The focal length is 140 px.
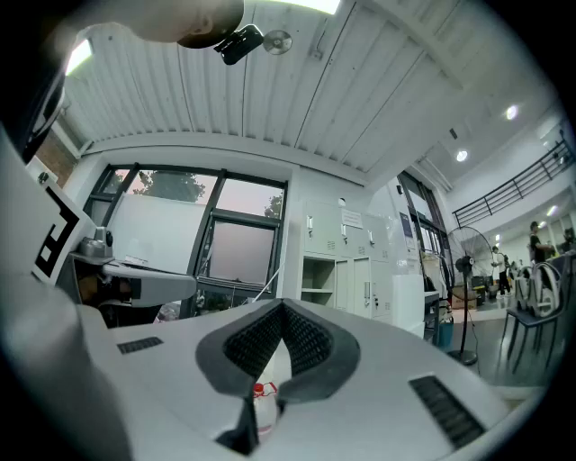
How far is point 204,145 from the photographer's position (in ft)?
4.742

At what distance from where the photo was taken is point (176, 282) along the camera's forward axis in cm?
11.7

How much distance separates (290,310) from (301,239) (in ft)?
2.674

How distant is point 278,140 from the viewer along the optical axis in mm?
1595

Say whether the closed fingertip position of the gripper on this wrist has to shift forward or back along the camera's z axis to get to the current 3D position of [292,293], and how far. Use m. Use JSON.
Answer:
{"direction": "forward", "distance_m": 0.740}

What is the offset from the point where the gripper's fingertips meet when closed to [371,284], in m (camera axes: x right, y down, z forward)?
(0.489, 0.237, 0.565)

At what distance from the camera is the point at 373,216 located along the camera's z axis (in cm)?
115.9

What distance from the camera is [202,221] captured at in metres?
1.419

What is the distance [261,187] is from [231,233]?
30.97 inches

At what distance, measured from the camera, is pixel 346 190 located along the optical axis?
72.19 inches

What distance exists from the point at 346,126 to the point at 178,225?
2326 millimetres

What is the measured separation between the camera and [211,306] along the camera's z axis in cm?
130.7

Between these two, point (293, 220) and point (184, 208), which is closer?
point (293, 220)

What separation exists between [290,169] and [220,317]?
1858 millimetres

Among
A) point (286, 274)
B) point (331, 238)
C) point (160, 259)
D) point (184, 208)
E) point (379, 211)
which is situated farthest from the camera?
point (379, 211)

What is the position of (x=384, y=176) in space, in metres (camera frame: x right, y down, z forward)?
(1.397, -0.791, 1.602)

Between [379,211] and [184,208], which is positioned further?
[379,211]

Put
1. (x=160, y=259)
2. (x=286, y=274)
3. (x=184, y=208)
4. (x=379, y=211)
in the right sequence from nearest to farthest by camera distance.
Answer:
(x=286, y=274)
(x=160, y=259)
(x=184, y=208)
(x=379, y=211)

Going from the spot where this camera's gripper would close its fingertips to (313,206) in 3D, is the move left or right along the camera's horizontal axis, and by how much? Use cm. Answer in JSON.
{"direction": "right", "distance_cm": 21.9}

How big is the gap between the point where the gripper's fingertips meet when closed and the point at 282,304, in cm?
0.8

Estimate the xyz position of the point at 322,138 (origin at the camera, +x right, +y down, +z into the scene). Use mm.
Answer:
(469, -1209, 1505)

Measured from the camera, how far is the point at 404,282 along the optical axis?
37.84 inches

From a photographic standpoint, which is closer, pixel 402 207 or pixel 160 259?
pixel 160 259

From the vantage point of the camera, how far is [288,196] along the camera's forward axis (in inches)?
66.18

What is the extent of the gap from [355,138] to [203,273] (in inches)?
96.56

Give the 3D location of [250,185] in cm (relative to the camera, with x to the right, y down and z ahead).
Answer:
(-50.5, -67.3, 186.3)

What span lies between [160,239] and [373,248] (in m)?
2.241
